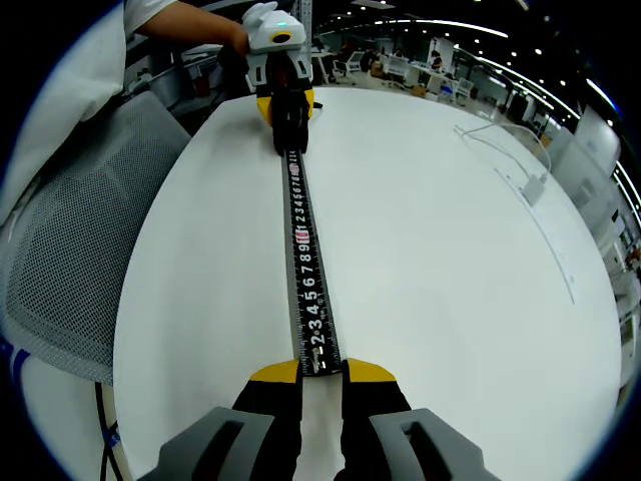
Tell which is farther away: the case seen at (288, 117) or the blade seen at (301, 242). Tell me briefly. The more distant is the case.
Please tell me whether the spot at pixel (432, 367) or the spot at pixel (195, 175) is farther from the camera. Tell me briefly. The spot at pixel (195, 175), by depth.
What distance separates the spot at pixel (477, 300) from the camera? Tell me briefly. Close to 148 millimeters.
